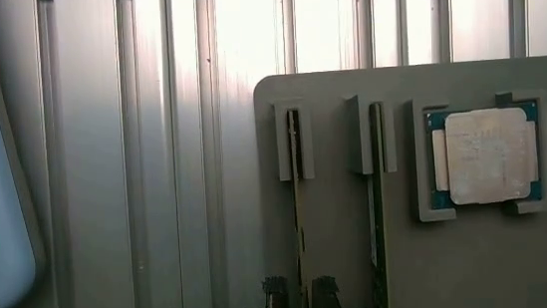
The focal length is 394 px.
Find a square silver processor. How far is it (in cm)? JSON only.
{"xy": [480, 156], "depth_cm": 18.1}
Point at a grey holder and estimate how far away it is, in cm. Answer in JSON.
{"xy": [472, 283], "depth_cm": 19.8}
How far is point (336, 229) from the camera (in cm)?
19.6
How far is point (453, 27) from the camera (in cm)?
20.1
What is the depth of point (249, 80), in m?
0.201
